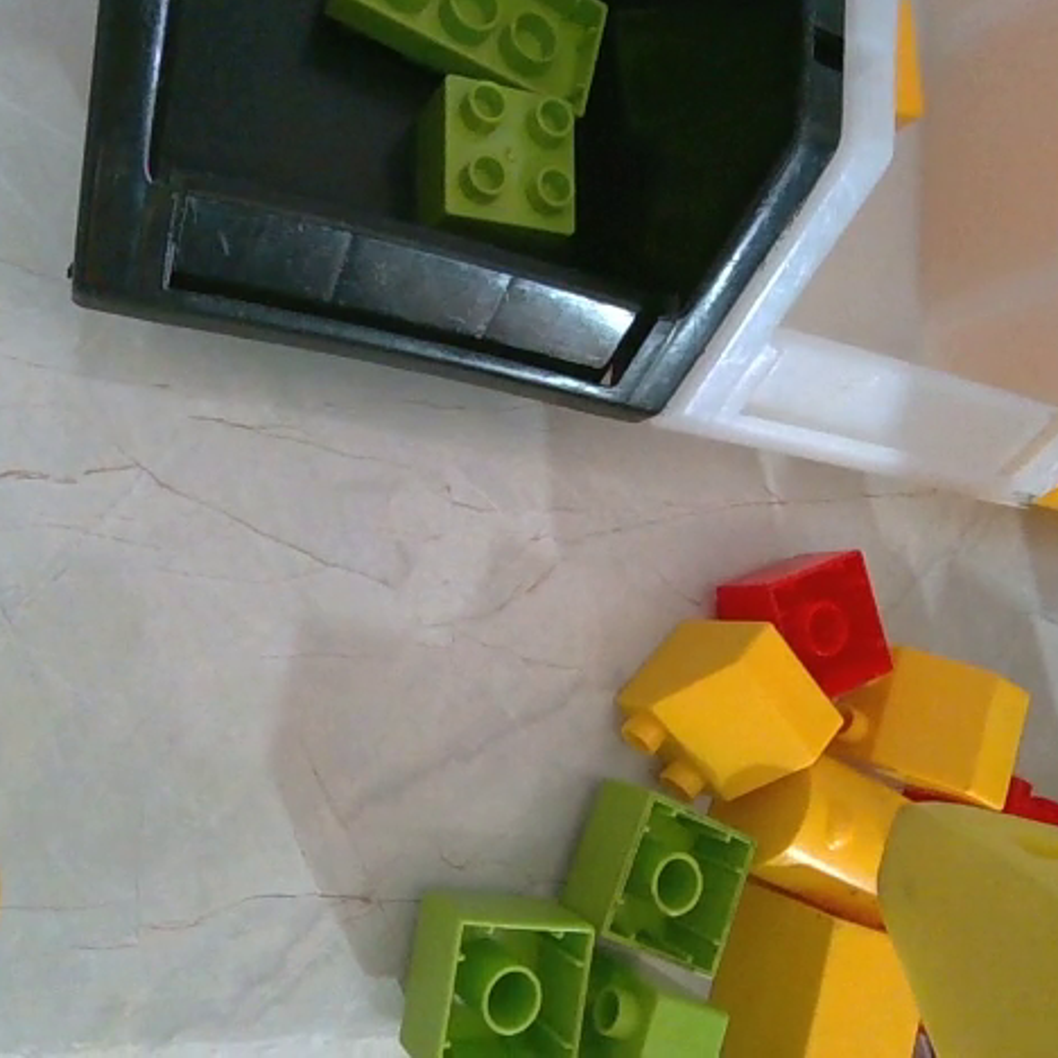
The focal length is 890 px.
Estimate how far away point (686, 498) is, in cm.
23.0
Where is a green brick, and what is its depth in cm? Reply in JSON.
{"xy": [658, 871], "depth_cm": 19.1}
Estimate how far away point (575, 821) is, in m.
0.21
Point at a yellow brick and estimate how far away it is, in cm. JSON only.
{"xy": [724, 701], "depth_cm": 19.7}
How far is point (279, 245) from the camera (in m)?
0.15
